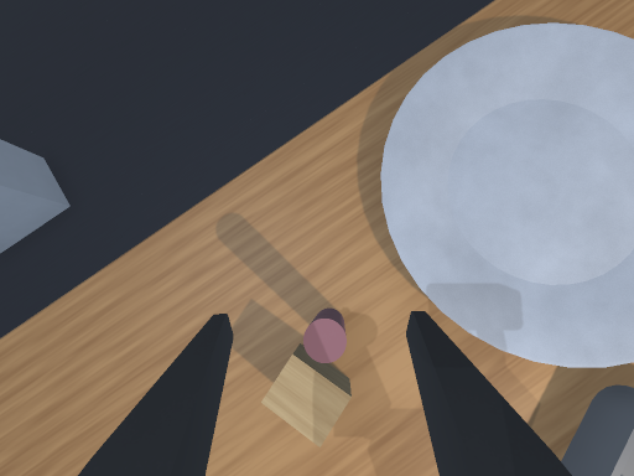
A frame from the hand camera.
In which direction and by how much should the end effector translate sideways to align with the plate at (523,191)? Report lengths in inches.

6.4 in to the right

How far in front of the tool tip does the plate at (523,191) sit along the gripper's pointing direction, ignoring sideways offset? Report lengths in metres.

About 0.147 m

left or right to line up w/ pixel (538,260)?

Right

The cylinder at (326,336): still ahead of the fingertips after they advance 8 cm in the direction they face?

No

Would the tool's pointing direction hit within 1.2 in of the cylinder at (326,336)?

No

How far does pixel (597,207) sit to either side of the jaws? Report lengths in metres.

0.215 m to the right

